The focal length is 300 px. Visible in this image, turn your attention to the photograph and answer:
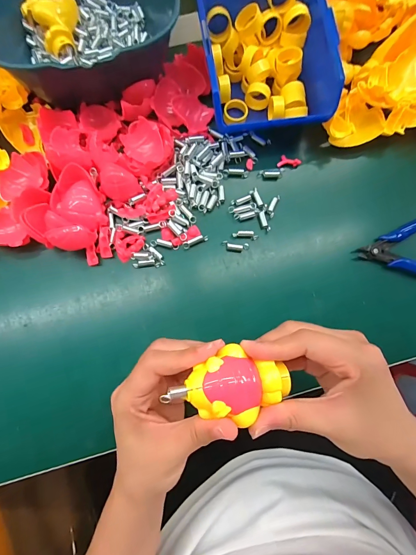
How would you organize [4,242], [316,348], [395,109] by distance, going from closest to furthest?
[316,348]
[4,242]
[395,109]

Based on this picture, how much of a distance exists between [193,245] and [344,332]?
0.160 m

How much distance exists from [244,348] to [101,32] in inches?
14.28

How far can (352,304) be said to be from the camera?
290mm

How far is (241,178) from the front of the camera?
0.318 meters

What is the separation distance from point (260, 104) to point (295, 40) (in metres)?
0.065

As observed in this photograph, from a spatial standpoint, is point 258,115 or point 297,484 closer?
point 297,484

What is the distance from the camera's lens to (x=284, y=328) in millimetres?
205

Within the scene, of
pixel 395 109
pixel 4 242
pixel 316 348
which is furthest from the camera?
pixel 395 109

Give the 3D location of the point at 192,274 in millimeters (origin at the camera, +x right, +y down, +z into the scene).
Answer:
(-16, -2, 295)

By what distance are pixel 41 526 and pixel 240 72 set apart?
565 millimetres

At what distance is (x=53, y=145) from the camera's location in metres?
0.261

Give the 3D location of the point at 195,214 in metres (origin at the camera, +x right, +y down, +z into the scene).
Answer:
(-0.013, -0.066, 0.309)

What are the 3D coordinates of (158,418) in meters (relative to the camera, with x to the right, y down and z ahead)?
(-0.034, 0.096, 0.199)

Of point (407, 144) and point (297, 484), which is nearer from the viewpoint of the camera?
point (297, 484)

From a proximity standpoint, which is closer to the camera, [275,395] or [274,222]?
[275,395]

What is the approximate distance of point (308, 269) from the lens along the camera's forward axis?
0.984 ft

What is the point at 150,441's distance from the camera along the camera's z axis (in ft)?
0.638

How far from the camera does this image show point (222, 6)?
0.290 metres

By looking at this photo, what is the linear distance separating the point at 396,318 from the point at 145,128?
1.008ft

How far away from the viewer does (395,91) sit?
12.33 inches

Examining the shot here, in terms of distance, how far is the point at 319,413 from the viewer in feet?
0.613

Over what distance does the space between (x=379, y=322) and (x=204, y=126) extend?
264mm
